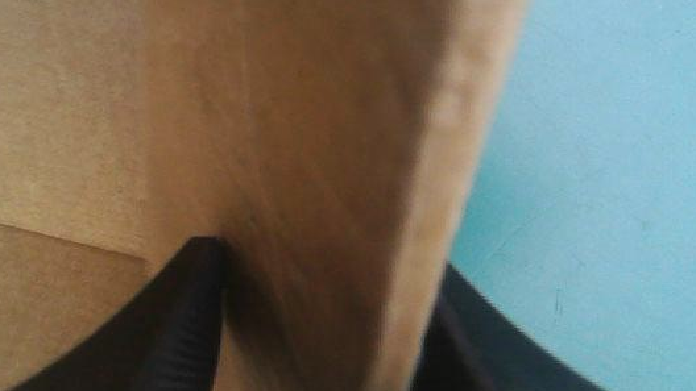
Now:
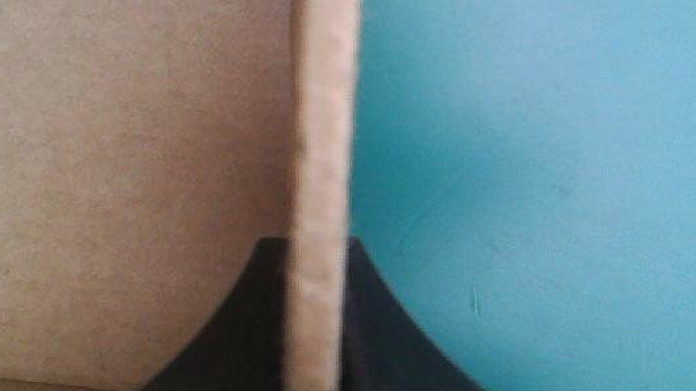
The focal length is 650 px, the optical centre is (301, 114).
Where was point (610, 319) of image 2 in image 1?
[668, 336]
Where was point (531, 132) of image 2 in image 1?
[621, 172]
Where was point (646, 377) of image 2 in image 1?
[692, 390]
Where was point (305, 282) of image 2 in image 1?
moved
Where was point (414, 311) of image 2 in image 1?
[504, 306]
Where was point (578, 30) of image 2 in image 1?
[668, 97]
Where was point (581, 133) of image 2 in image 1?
[662, 179]
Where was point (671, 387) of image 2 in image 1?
out of view
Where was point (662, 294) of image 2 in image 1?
out of view
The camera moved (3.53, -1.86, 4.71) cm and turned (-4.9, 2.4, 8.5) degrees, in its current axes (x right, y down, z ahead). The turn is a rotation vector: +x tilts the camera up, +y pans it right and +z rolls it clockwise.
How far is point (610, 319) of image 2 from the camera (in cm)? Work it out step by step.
Match in image 1: (668, 336)
Lens distortion: small
Without the rotation = (668, 336) rotated by (4.9, -2.4, -8.5) degrees = (649, 220)
Shift in y = 220 - 319 = -99 px
Pixels from centre = 220 - 114 = 106 px
Depth = (focal length × move down - pixels from centre × move ahead) / shift = (650 × (-1.86) - 106 × 4.71) / (-99) = (-1209 - 499.26) / (-99) = -1708.26 / (-99) = 17.3 cm
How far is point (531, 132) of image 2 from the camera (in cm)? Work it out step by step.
Match in image 1: (621, 172)
Lens distortion: small
Without the rotation = (621, 172) rotated by (4.9, -2.4, -8.5) degrees = (589, 71)
Shift in y = 71 - 132 = -61 px
Pixels from centre = 71 - 114 = -43 px
Depth = (focal length × move down - pixels from centre × move ahead) / shift = (650 × (-1.86) - (-43) × 4.71) / (-61) = (-1209 - (-202.53)) / (-61) = -1006.47 / (-61) = 16.5 cm
